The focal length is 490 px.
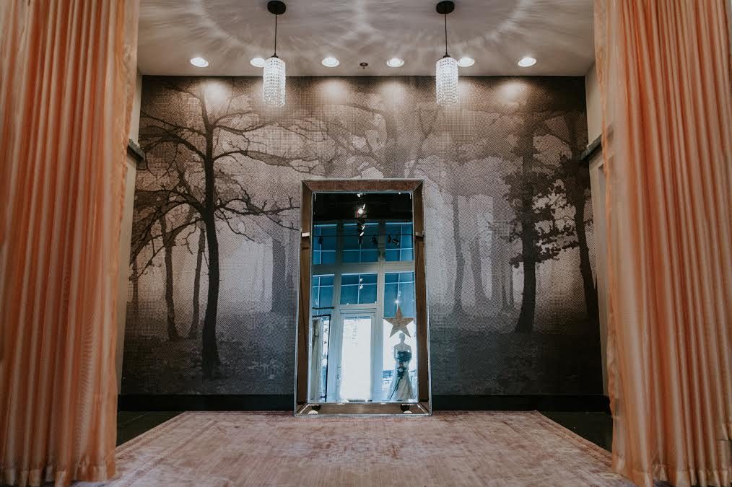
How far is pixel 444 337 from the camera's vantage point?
12.7 ft

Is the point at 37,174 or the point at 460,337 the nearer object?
the point at 37,174

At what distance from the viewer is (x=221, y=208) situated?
402cm

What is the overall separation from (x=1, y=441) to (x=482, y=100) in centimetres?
384

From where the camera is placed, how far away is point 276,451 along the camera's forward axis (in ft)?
8.73

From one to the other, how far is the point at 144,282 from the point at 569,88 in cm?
386

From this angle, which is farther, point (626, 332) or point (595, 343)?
point (595, 343)

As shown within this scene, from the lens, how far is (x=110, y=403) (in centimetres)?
201

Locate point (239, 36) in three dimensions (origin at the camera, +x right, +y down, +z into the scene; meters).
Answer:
(-0.93, -1.52, 3.62)

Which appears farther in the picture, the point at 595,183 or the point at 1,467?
the point at 595,183

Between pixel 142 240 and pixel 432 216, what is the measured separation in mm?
2341

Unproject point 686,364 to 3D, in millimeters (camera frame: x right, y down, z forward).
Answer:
(1272, 481, 1955)

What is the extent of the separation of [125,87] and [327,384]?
2.43m

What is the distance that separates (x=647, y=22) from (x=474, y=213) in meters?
2.00

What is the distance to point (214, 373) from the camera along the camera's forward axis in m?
3.84

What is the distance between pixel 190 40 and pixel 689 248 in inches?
136

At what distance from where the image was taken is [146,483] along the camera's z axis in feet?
6.81

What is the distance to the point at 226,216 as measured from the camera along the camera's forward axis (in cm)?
400

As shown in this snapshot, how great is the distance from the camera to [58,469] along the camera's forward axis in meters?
1.91

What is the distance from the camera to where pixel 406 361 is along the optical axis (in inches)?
149

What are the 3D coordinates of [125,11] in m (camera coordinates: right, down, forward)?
(-1.09, -1.05, 2.23)
